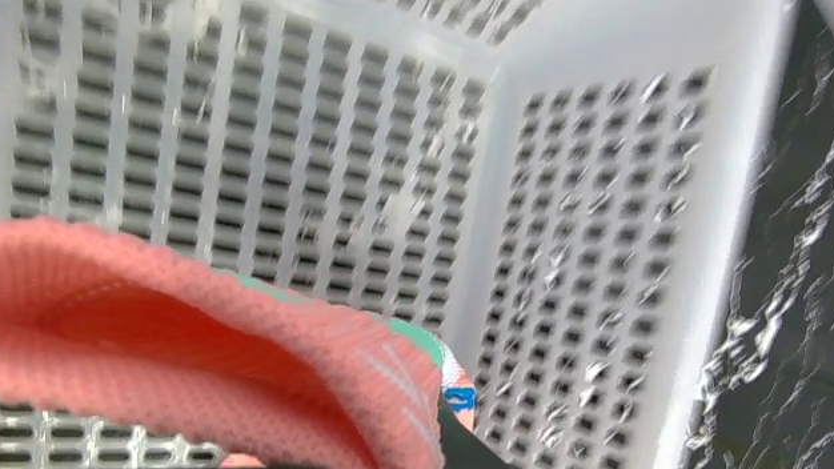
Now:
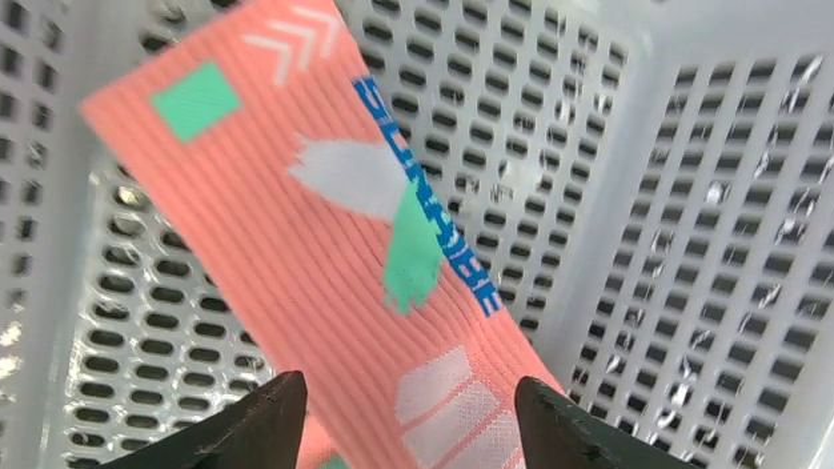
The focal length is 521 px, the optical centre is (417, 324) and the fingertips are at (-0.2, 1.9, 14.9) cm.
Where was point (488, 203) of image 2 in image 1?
[373, 235]
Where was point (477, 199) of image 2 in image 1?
[361, 233]
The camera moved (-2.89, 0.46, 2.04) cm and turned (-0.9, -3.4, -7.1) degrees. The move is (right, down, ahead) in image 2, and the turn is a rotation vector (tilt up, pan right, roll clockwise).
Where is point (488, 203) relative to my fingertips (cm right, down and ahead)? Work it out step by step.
Match in image 1: (373, 235)
Lens distortion: small
With the camera's turn undone = (373, 235) rotated by (0.9, 3.4, 7.1) degrees = (416, 224)
Disparity in x = 416 − 488 = -72 px
Pixels from centre = 416 − 417 = -1 px
Depth = (focal length × move right − pixels from centre × move ahead) ÷ disparity = (521 × (-2.89) − (-1) × 2.04) ÷ (-72) = (-1505.69 − (-2.04)) ÷ (-72) = -1503.65 ÷ (-72) = 20.9 cm
Right of the camera = (x − centre x) × depth ÷ focal length = (488 − 417) × 20.9 ÷ 521 = 2.8 cm
Down from the camera = (y − centre y) × depth ÷ focal length = (203 − 324) × 20.9 ÷ 521 = -4.9 cm
Offset = (right, down, depth) − fingertips = (2.8, -4.9, 20.9) − (-0.2, 1.9, 14.9) = (3.0, -6.8, 6.0) cm
Between the fingers? no
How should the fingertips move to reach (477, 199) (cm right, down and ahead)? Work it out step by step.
Match in image 1: (361, 233)
Lens distortion: small
With the camera's turn undone = (361, 233) rotated by (0.9, 3.4, 7.1) degrees = (404, 221)
Disparity in x = 404 − 477 = -73 px
Pixels from centre = 404 − 417 = -13 px
Depth = (focal length × move right − pixels from centre × move ahead) ÷ disparity = (521 × (-2.89) − (-13) × 2.04) ÷ (-73) = (-1505.69 − (-26.52)) ÷ (-73) = -1479.17 ÷ (-73) = 20.3 cm
Right of the camera = (x − centre x) × depth ÷ focal length = (477 − 417) × 20.3 ÷ 521 = 2.3 cm
Down from the camera = (y − centre y) × depth ÷ focal length = (199 − 324) × 20.3 ÷ 521 = -4.9 cm
Offset = (right, down, depth) − fingertips = (2.3, -4.9, 20.3) − (-0.2, 1.9, 14.9) = (2.5, -6.8, 5.4) cm
Between the fingers? no
